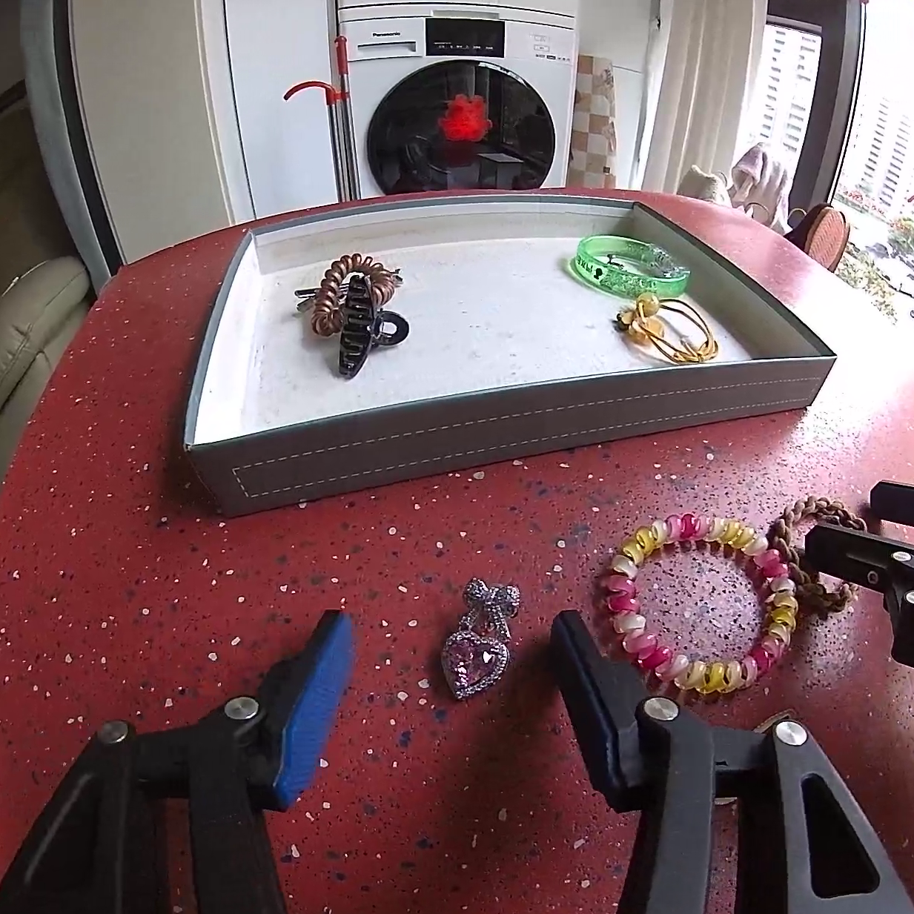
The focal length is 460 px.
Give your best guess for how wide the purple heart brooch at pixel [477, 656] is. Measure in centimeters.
1.6 centimeters

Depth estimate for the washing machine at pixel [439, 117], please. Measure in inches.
32.9 inches

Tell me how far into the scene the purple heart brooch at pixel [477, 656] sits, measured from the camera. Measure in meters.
0.115 meters

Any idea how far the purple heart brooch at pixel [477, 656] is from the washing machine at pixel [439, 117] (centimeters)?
122.6 centimeters

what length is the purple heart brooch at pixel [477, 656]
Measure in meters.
0.030 meters

